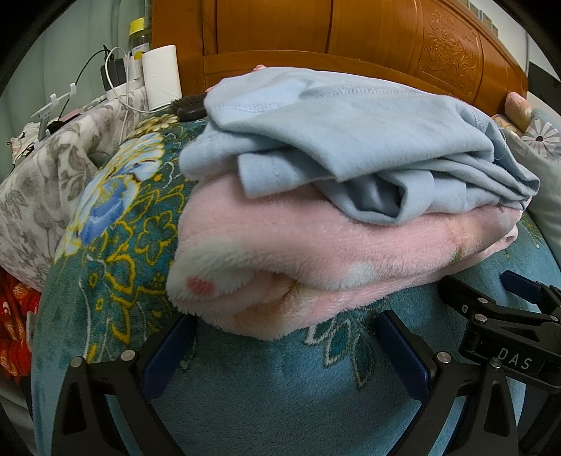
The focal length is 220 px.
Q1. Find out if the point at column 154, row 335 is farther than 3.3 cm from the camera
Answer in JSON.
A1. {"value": true}

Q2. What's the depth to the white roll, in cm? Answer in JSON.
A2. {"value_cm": 27.7}

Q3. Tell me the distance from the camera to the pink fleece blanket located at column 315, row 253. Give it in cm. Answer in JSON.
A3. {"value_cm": 6.4}

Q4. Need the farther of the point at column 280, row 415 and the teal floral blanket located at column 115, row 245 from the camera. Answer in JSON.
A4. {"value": "teal floral blanket located at column 115, row 245"}

